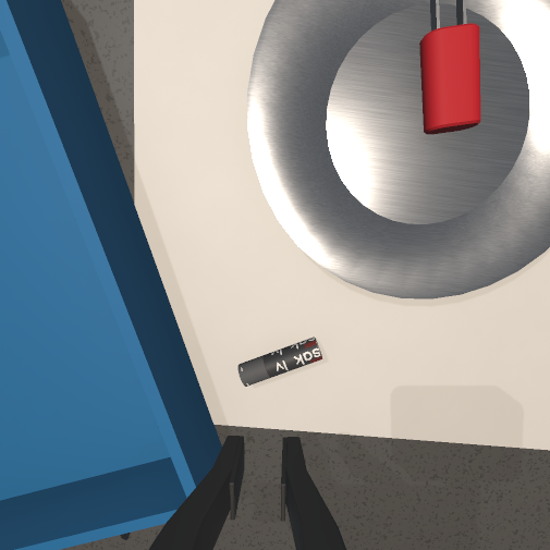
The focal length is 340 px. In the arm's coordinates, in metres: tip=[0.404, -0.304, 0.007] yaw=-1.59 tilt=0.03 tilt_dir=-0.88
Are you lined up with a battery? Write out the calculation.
Battery: at (280, 362)
Going straight down, the gripper lands at: (270, 375)
Offset right in the image ≈ 0.006 m
Offset up in the image ≈ 0.009 m
Image right, in the arm's axes = (cos(yaw), sin(yaw)) = (cos(-1.59), sin(-1.59)) = (-0.019, -1.000)
Image up, in the arm's axes = (-sin(yaw), cos(yaw)) = (1.000, -0.019)
Move = offset right · image right + offset up · image up = 0.006 · (-0.019, -1.000) + 0.009 · (1.000, -0.019) = (0.009, -0.006) m
Goal = tip + move = (0.404, -0.304) + (0.009, -0.006) = (0.413, -0.310) m
Length of the move = √(0.009² + (-0.006)²) = 0.011 m
Lined up (within 0.02 m)? 0.011 < 0.02, so yes
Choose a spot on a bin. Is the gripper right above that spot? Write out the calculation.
Bin: at (23, 305)
Going straight down, the gripper lands at: (270, 375)
Offset right in the image ≈ -0.149 m
Offset up in the image ≈ 0.039 m
Image right, in the arm's axes = (cos(yaw), sin(yaw)) = (cos(-1.59), sin(-1.59)) = (-0.019, -1.000)
Image up, in the arm's axes = (-sin(yaw), cos(yaw)) = (1.000, -0.019)
Move = offset right · image right + offset up · image up = -0.149 · (-0.019, -1.000) + 0.039 · (1.000, -0.019) = (0.042, 0.148) m
Goal = tip + move = (0.404, -0.304) + (0.042, 0.148) = (0.446, -0.156) m
Length of the move = √(0.042² + 0.148²) = 0.154 m
Lined up (within 0.02 m)? 0.154 ≥ 0.02, so no
